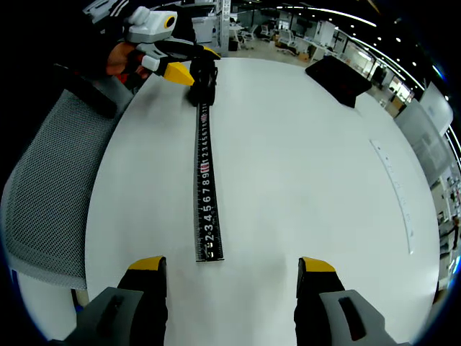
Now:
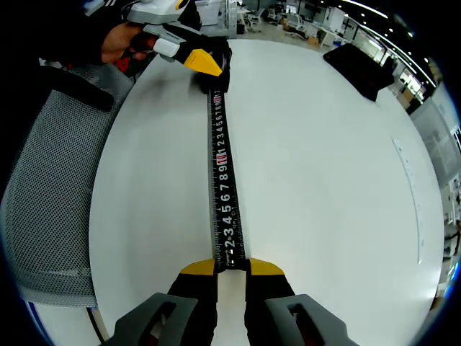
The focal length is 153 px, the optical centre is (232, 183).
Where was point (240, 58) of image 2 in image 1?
[228, 75]
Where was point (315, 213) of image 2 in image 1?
[289, 207]
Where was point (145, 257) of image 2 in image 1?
[136, 245]
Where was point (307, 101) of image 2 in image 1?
[286, 112]
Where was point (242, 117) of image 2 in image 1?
[225, 127]
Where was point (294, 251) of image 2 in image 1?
[271, 240]
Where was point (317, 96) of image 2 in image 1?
[296, 107]
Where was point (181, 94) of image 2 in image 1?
[175, 107]
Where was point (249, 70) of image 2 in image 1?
[235, 86]
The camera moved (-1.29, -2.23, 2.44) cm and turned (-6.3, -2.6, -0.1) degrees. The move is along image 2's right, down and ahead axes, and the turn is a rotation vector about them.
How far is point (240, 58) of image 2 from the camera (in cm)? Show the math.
In image 1: (228, 75)
Lens distortion: too large to triangulate
Depth by eye ≈ 26.2 cm
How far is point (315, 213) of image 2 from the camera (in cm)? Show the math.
In image 1: (289, 207)
Lens distortion: too large to triangulate
Depth by eye ≈ 14.2 cm
